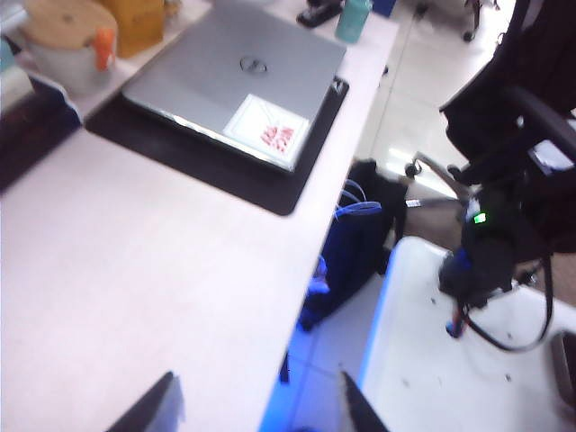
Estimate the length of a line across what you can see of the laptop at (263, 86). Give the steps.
Real size ≈ 22.8 cm
Edge pixels: (171, 45), (317, 111)
Size in the image = sqrt((317 - 171)^2 + (111 - 45)^2) = 160 px
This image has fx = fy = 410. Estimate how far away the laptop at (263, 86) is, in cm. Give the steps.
Depth = focal length * real size / size in the image = 410 * 22.8 / 160 = 58.4 cm
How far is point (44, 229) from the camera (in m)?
0.40
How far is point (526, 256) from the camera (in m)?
0.36
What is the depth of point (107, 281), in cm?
38.4
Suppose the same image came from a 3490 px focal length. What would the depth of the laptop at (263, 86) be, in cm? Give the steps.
Depth = focal length * real size / size in the image = 3490 * 22.8 / 160 = 497.3 cm
